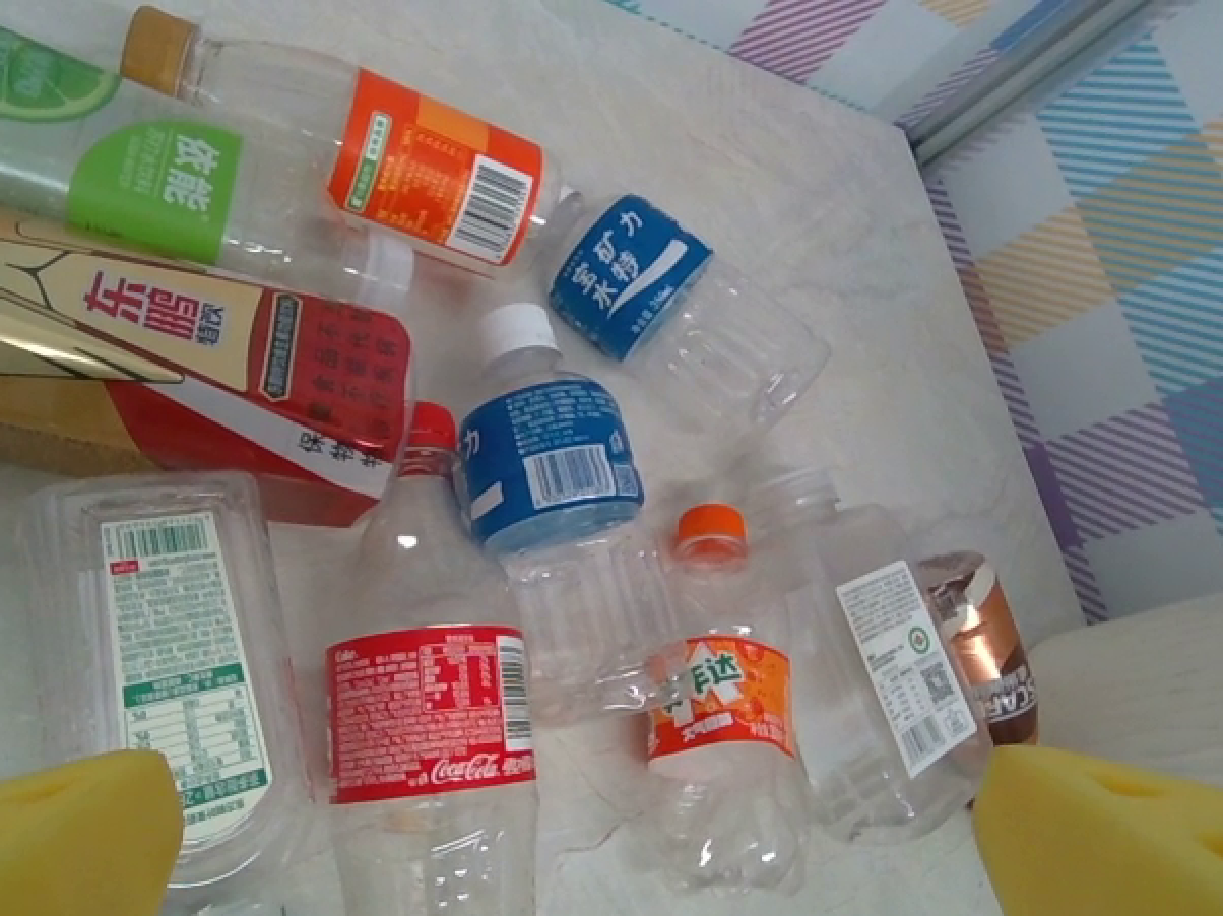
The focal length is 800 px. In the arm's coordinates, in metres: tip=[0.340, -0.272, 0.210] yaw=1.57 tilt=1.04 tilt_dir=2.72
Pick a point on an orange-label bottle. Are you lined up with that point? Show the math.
Orange-label bottle: at (724, 701)
Going straight down, the gripper lands at: (265, 839)
Error right in the image: about 0.156 m
Error up in the image: about 0.049 m
Image right, in the arm's axes = (cos(yaw), sin(yaw)) = (cos(1.57), sin(1.57)) = (0.001, 1.000)
Image up, in the arm's axes = (-sin(yaw), cos(yaw)) = (-1.000, 0.001)
Move = error right * image right + error up * image up = 0.156 * (0.001, 1.000) + 0.049 * (-1.000, 0.001) = (-0.049, 0.156) m
Goal = tip + move = (0.340, -0.272) + (-0.049, 0.156) = (0.291, -0.116) m
Distance to move = sqrt((-0.049)^2 + 0.156^2) = 0.164 m
Lined up (within 0.02 m)? 0.164 >= 0.02, so no
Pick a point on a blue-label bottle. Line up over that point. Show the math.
Blue-label bottle: at (551, 458)
Going straight down, the gripper lands at: (265, 839)
Error right in the image: about 0.075 m
Error up in the image: about 0.122 m
Image right, in the arm's axes = (cos(yaw), sin(yaw)) = (cos(1.57), sin(1.57)) = (0.001, 1.000)
Image up, in the arm's axes = (-sin(yaw), cos(yaw)) = (-1.000, 0.001)
Move = error right * image right + error up * image up = 0.075 * (0.001, 1.000) + 0.122 * (-1.000, 0.001) = (-0.122, 0.075) m
Goal = tip + move = (0.340, -0.272) + (-0.122, 0.075) = (0.218, -0.197) m
Distance to move = sqrt((-0.122)^2 + 0.075^2) = 0.143 m
Lined up already (within 0.02 m)? 0.143 >= 0.02, so no
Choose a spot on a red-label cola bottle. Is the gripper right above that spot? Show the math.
Red-label cola bottle: at (429, 715)
Going straight down, the gripper lands at: (265, 839)
Error right in the image: about 0.038 m
Error up in the image: about 0.032 m
Image right, in the arm's axes = (cos(yaw), sin(yaw)) = (cos(1.57), sin(1.57)) = (0.001, 1.000)
Image up, in the arm's axes = (-sin(yaw), cos(yaw)) = (-1.000, 0.001)
Move = error right * image right + error up * image up = 0.038 * (0.001, 1.000) + 0.032 * (-1.000, 0.001) = (-0.032, 0.038) m
Goal = tip + move = (0.340, -0.272) + (-0.032, 0.038) = (0.308, -0.234) m
Distance to move = sqrt((-0.032)^2 + 0.038^2) = 0.050 m
Lined up (within 0.02 m)? 0.050 >= 0.02, so no
